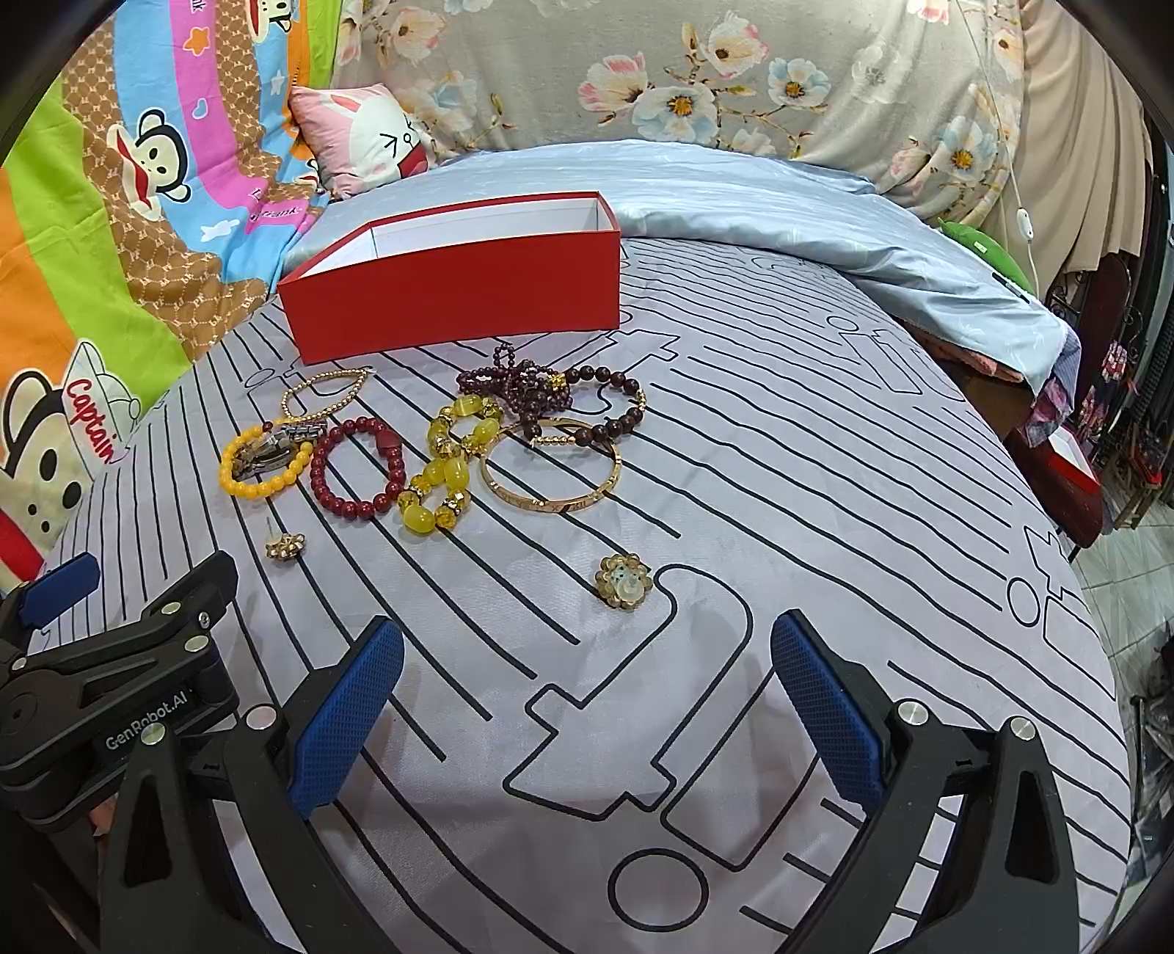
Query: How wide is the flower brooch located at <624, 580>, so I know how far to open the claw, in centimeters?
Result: 2 centimeters
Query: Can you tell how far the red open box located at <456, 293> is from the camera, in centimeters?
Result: Somewhere near 25 centimeters.
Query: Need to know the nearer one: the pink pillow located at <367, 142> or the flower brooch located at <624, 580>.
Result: The nearer one is the flower brooch.
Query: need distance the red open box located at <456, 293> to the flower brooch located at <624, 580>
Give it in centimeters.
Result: It's about 20 centimeters.
